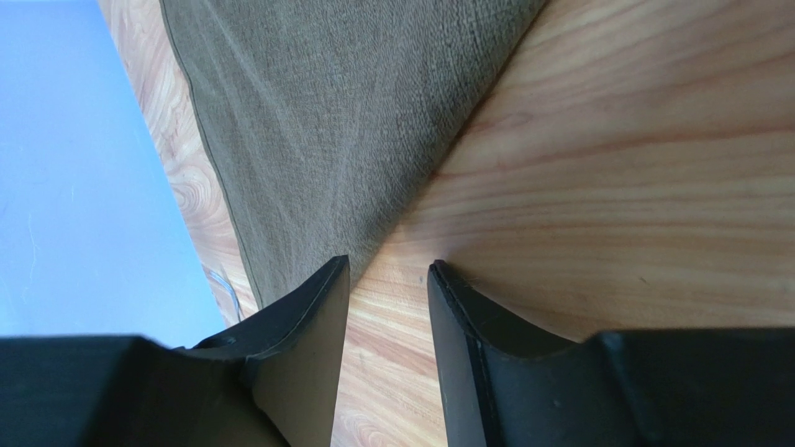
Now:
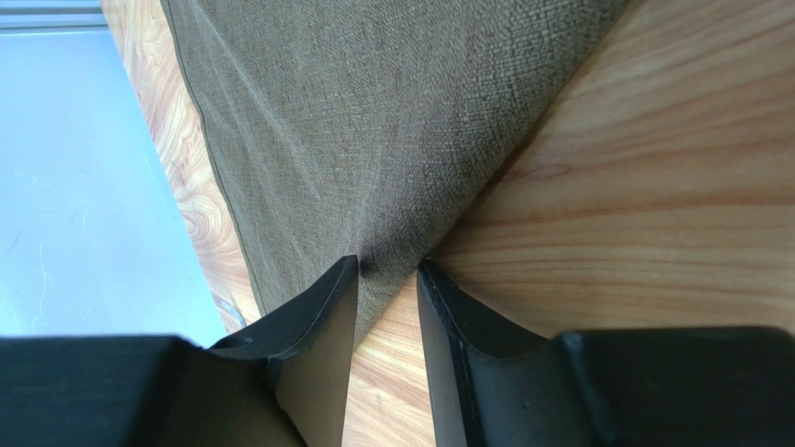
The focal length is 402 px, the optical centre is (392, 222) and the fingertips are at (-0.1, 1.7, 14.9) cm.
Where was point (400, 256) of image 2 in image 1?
[377, 208]
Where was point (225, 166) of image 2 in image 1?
[213, 134]
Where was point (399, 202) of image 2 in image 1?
[375, 153]
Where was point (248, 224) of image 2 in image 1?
[237, 192]
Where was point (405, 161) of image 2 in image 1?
[381, 113]
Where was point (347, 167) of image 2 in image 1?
[330, 128]
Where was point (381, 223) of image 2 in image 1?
[359, 176]
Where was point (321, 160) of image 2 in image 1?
[305, 122]
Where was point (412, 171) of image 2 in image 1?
[387, 122]
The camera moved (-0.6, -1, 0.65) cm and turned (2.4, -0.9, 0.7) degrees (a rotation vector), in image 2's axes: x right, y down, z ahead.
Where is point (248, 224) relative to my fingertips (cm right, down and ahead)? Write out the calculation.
Match in image 1: (237, 192)
Lens distortion: small
Corrected for the turn = (237, 192) rotated by (-2.4, 0.9, -0.7) degrees = (244, 211)
Shift in y = 211 − 224 = -13 px
Pixels from centre = 211 − 222 = -11 px
Depth = (focal length × move down − pixels from centre × move ahead) ÷ shift = (402 × (-1) − (-11) × 0.65) ÷ (-13) = (-402 − (-7.15)) ÷ (-13) = -394.85 ÷ (-13) = 30.4 cm
Right of the camera = (x − centre x) × depth ÷ focal length = (248 − 392) × 30.4 ÷ 402 = -10.9 cm
Down from the camera = (y − centre y) × depth ÷ focal length = (224 − 222) × 30.4 ÷ 402 = 0.2 cm
Offset = (right, down, depth) − fingertips = (-10.9, 0.2, 30.4) − (-0.1, 1.7, 14.9) = (-10.8, -1.5, 15.5) cm
Would the fingertips close on that exact spot? no
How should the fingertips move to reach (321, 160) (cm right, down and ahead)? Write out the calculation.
Match in image 1: (305, 122)
Lens distortion: small
Corrected for the turn = (305, 122) rotated by (-2.4, 0.9, -0.7) degrees = (311, 141)
Shift in y = 141 − 160 = -19 px
Pixels from centre = 141 − 222 = -81 px
Depth = (focal length × move down − pixels from centre × move ahead) ÷ shift = (402 × (-1) − (-81) × 0.65) ÷ (-19) = (-402 − (-52.65)) ÷ (-19) = -349.35 ÷ (-19) = 18.4 cm
Right of the camera = (x − centre x) × depth ÷ focal length = (321 − 392) × 18.4 ÷ 402 = -3.2 cm
Down from the camera = (y − centre y) × depth ÷ focal length = (160 − 222) × 18.4 ÷ 402 = -2.8 cm
Offset = (right, down, depth) − fingertips = (-3.2, -2.8, 18.4) − (-0.1, 1.7, 14.9) = (-3.1, -4.5, 3.5) cm
Would the fingertips close on that exact spot? no
